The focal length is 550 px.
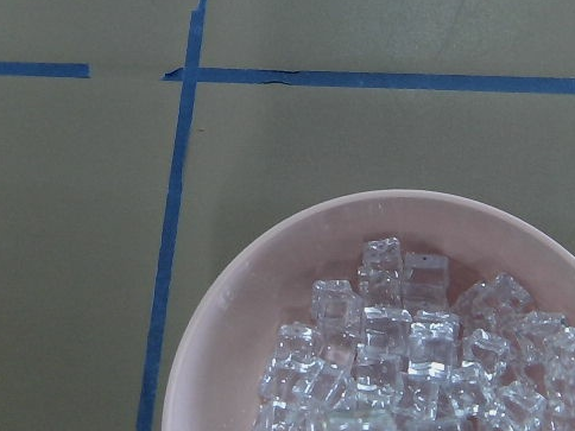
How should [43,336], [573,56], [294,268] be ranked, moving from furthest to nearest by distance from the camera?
[43,336]
[573,56]
[294,268]

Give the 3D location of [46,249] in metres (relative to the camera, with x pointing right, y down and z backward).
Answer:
(-0.158, 0.022, -0.369)

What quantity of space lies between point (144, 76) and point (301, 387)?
0.228 meters

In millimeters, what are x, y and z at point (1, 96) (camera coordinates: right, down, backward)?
(-200, -83, -390)

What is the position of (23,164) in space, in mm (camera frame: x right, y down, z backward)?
(-179, -35, -380)

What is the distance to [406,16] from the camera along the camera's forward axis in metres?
0.349

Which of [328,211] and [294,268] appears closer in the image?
[328,211]

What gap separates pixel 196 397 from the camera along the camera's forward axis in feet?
0.847

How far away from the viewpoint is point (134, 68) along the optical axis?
0.376 m

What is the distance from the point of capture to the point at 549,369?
0.252 metres

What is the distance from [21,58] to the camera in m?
0.392

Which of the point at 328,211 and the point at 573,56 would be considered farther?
the point at 573,56

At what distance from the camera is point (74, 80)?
0.382m

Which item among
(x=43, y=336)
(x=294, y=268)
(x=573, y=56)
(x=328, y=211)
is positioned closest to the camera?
(x=328, y=211)

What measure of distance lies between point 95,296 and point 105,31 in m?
0.181

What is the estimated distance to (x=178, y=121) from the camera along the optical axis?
36.6 centimetres

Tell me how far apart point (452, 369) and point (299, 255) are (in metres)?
0.092

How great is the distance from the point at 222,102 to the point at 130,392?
0.628 feet

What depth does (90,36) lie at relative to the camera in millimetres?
385

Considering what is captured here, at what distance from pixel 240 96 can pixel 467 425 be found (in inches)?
9.25

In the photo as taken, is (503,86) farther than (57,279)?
No

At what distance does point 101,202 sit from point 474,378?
25.1 cm

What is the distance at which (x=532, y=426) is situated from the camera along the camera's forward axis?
0.257 meters
